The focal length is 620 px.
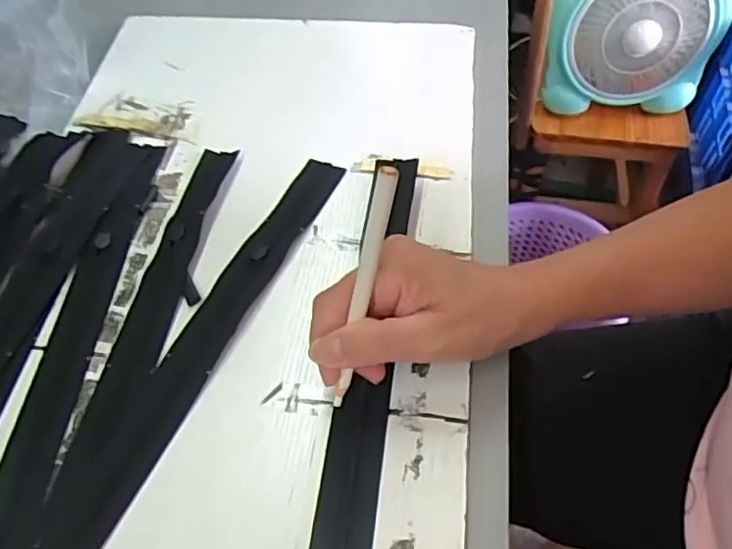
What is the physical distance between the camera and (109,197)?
427 millimetres

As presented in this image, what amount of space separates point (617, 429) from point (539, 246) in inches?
24.42

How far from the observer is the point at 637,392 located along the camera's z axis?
44.8 centimetres

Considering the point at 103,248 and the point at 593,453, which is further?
the point at 593,453

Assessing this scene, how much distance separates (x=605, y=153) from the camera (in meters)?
0.919

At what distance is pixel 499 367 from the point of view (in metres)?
0.356

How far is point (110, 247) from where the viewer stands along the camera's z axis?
0.407 m

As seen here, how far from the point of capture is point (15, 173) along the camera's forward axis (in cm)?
45.5

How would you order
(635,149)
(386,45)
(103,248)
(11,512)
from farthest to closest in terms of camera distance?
(635,149)
(386,45)
(103,248)
(11,512)

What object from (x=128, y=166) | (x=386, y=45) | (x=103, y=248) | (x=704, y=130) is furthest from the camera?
(x=704, y=130)

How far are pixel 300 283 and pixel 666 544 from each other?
308mm

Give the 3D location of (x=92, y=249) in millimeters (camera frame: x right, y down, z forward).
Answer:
(-179, -16, 404)

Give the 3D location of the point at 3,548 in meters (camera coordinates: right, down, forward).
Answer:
(-0.181, 0.137, 0.309)

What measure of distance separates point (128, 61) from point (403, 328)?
0.378 meters

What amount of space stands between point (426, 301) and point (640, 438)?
23.8cm

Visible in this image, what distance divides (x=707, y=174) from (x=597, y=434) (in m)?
0.762

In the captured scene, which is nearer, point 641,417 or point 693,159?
point 641,417

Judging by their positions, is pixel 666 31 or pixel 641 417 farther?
pixel 666 31

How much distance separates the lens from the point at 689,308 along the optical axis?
36.4 centimetres

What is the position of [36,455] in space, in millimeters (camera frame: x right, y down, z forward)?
(-178, 98, 333)

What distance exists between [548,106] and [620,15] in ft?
0.519

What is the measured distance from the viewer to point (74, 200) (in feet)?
1.396

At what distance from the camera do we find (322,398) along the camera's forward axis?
348mm
